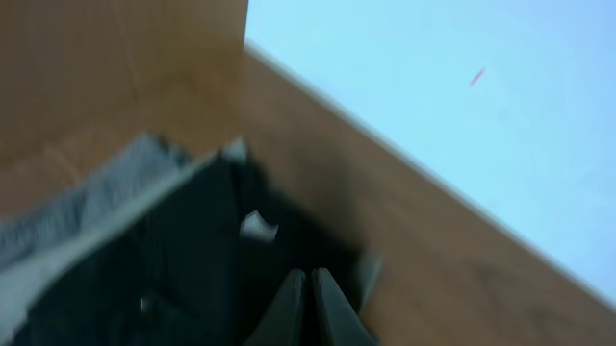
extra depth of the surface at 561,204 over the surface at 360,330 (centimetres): 34.8
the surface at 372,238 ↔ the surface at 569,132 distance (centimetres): 26.0
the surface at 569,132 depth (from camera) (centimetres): 35.5
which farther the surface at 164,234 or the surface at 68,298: surface at 164,234
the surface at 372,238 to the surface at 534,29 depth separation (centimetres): 9.6
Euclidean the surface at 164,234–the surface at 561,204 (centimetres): 48.6
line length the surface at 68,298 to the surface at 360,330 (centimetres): 28.6
